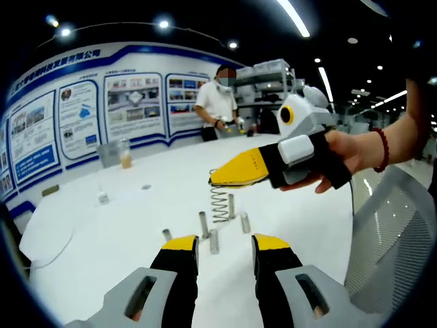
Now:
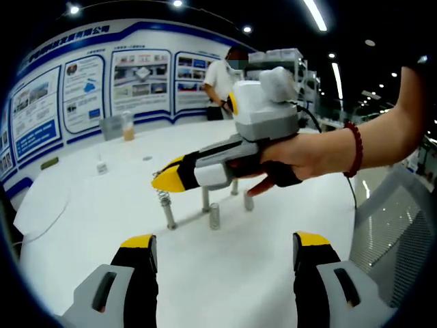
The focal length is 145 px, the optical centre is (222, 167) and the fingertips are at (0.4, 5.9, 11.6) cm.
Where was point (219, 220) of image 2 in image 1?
[219, 244]
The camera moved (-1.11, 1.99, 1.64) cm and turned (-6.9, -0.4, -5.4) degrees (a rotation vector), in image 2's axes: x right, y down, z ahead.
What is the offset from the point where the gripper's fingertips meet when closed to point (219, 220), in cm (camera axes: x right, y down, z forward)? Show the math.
Match in image 1: (219, 244)
Lens distortion: small
With the camera's turn undone = (219, 244) rotated by (6.9, 0.4, 5.4) degrees = (214, 222)
Disparity in x = 214 - 219 = -5 px, too small to triangulate
Estimated depth ~ 23.4 cm
Right of the camera ~ -0.4 cm
Down from the camera ~ 8.9 cm
Offset = (right, down, depth) - fingertips = (-0.4, 8.9, 23.4) - (0.4, 5.9, 11.6) = (-0.8, 3.0, 11.8) cm
Would the fingertips close on that exact spot? no
